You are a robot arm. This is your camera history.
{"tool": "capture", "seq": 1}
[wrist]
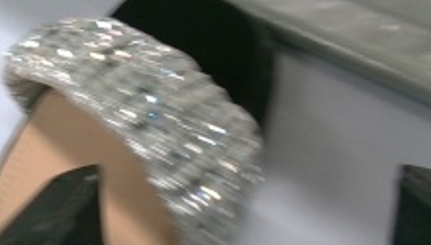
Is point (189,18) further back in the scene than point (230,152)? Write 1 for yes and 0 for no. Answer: 1
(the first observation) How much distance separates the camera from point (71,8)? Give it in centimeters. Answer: It's roughly 20.5 centimeters from the lens.
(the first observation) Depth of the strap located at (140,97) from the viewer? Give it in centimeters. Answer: It's about 11.2 centimeters away.
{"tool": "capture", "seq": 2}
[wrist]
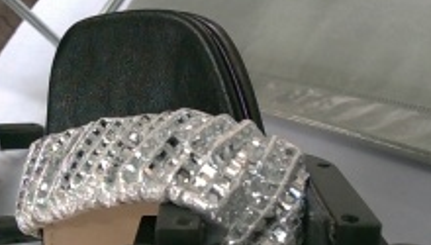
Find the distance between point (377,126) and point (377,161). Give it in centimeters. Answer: My estimate is 2.1 centimeters.
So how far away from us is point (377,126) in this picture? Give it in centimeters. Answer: 23.5 centimeters or so.
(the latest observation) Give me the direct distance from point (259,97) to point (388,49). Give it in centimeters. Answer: I'd say 8.3 centimeters.
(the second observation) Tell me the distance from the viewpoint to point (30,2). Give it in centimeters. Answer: Estimated at 128.4 centimeters.
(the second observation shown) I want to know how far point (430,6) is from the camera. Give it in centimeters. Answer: It's roughly 26.0 centimeters from the lens.
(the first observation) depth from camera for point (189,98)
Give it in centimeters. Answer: 11.4 centimeters, roughly.
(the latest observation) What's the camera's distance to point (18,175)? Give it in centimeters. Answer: Depth: 37.8 centimeters.
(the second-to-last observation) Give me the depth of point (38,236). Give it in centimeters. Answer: It's 6.5 centimeters away.
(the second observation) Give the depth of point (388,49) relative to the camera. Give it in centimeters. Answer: About 25.9 centimeters.
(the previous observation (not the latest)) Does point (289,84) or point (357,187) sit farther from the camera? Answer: I think point (289,84).
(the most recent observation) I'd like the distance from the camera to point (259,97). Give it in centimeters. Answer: I'd say 28.8 centimeters.
